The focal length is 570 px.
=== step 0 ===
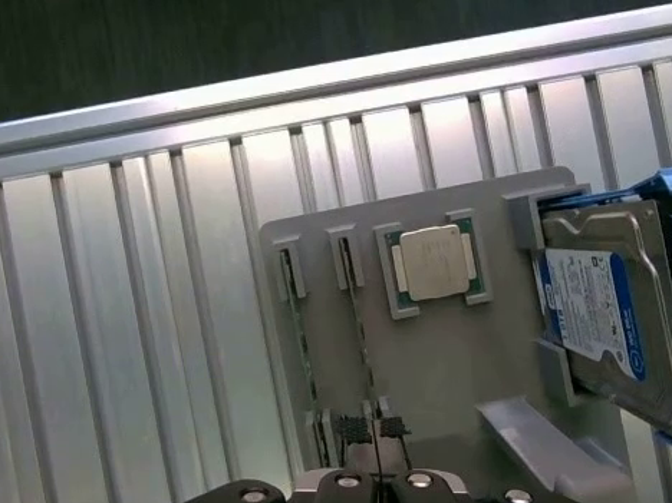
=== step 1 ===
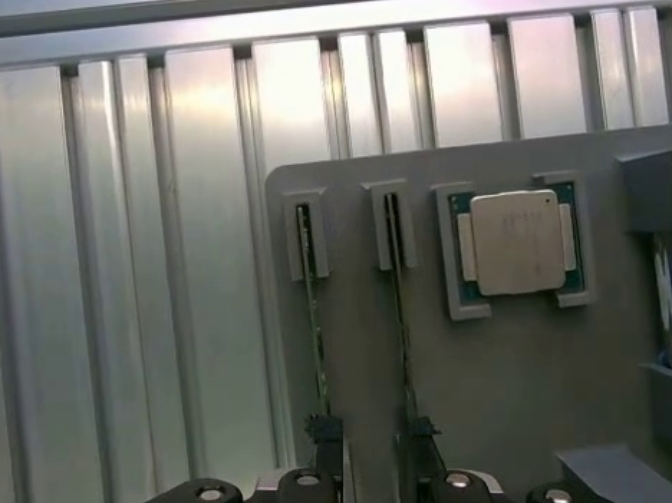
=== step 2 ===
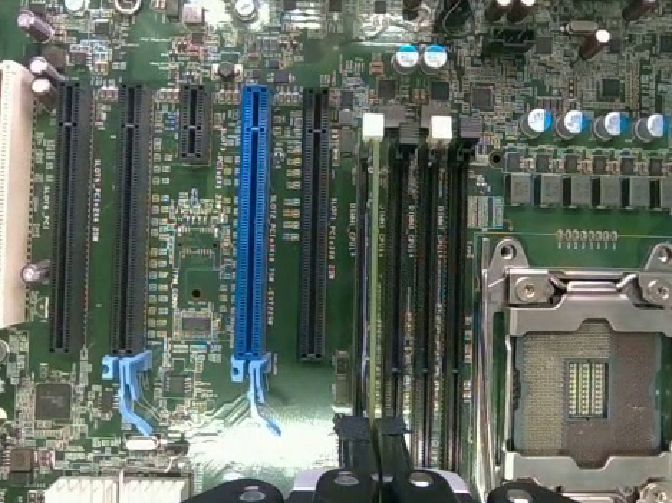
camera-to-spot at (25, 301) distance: 19.5 centimeters.
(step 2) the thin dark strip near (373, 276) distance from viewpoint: 19.1 centimeters.
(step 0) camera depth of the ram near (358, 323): 35.7 centimeters.
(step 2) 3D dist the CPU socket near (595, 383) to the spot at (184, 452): 14.5 centimeters.
